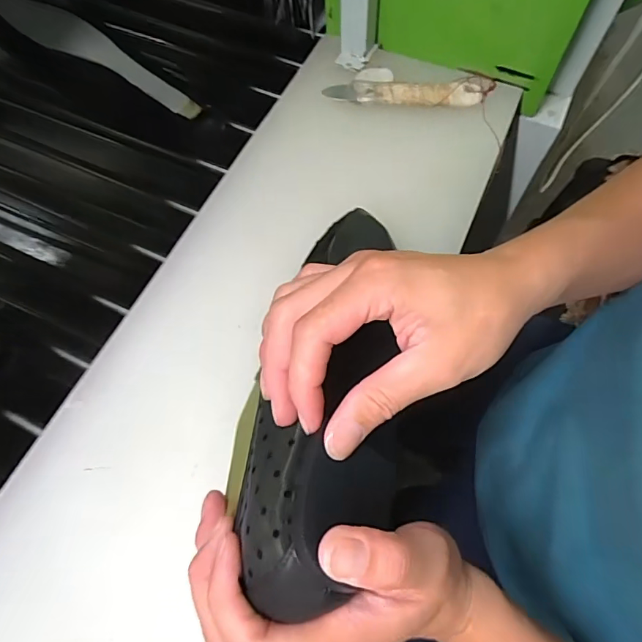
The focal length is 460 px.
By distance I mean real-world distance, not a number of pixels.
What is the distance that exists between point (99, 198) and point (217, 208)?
1.394 feet

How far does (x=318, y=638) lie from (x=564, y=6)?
522 mm

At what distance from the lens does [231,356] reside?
0.39 m

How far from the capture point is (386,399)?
0.23m

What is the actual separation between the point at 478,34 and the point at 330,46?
16.5 centimetres

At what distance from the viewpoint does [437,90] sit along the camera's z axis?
0.46 m

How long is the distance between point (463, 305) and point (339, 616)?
0.16 metres

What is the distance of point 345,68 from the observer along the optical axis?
496 millimetres

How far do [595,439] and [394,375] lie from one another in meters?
0.15

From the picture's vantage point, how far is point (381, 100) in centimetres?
46.7

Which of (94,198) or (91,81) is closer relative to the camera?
(91,81)

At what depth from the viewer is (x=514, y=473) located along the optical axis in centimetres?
37.1

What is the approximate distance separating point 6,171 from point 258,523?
33.24 inches

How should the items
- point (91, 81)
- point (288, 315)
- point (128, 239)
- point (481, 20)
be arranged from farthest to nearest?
point (128, 239) > point (91, 81) > point (481, 20) > point (288, 315)

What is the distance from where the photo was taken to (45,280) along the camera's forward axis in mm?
780

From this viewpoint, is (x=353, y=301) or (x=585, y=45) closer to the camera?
(x=353, y=301)

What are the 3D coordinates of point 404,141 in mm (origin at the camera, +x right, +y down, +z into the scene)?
(86, -186, 463)

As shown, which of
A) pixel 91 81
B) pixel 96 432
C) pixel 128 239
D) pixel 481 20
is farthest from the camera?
pixel 128 239

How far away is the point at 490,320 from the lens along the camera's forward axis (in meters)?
0.23

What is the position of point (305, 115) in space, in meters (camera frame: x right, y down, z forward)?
(-0.016, -0.217, 0.474)

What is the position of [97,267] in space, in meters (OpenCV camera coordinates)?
(-0.367, -0.089, 0.768)

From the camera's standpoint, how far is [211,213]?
1.447ft

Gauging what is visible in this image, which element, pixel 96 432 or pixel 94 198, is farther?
pixel 94 198
